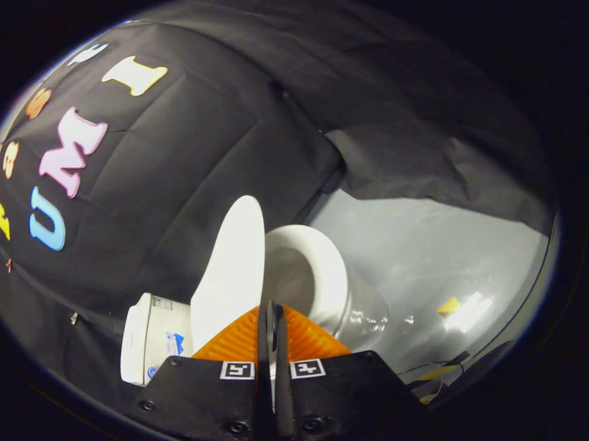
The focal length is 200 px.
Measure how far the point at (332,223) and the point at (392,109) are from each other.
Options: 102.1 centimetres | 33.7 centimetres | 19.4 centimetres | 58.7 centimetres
58.7 centimetres
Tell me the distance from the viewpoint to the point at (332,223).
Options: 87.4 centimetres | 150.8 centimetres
87.4 centimetres
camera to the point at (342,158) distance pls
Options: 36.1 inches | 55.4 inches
36.1 inches
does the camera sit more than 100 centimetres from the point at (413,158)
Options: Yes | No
No
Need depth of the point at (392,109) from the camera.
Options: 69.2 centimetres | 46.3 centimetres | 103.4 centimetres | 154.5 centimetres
46.3 centimetres
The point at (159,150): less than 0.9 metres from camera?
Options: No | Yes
Yes
